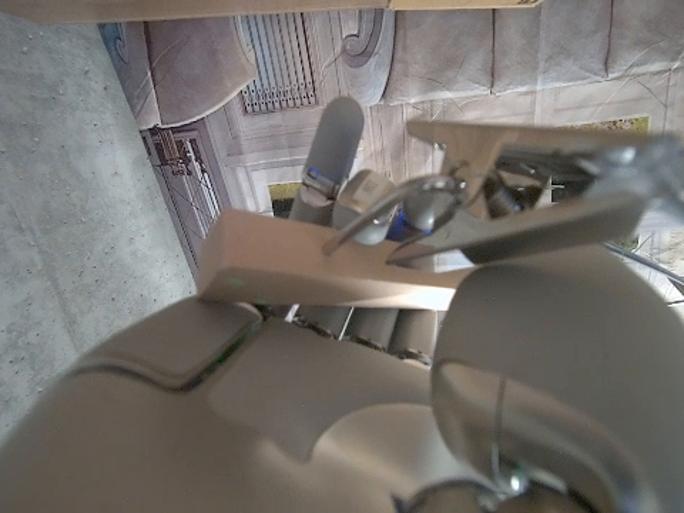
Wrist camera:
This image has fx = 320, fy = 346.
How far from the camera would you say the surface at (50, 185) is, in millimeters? around 562mm
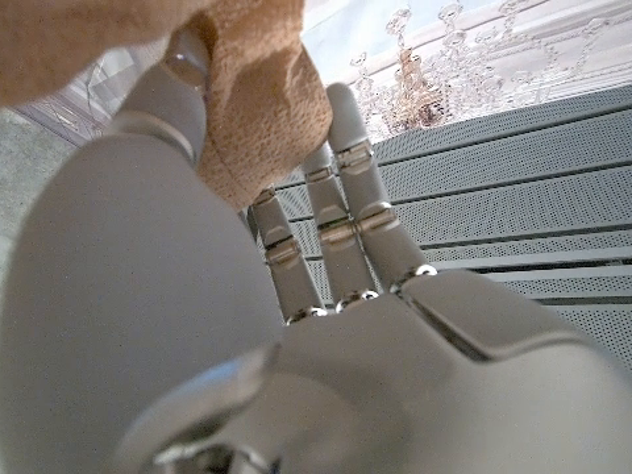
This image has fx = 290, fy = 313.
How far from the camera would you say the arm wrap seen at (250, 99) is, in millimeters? around 106mm
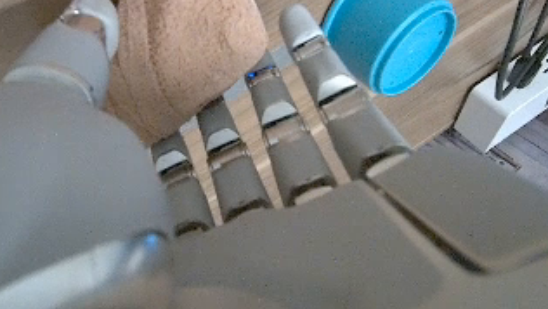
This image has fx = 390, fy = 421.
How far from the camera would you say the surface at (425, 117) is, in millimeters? around 468mm
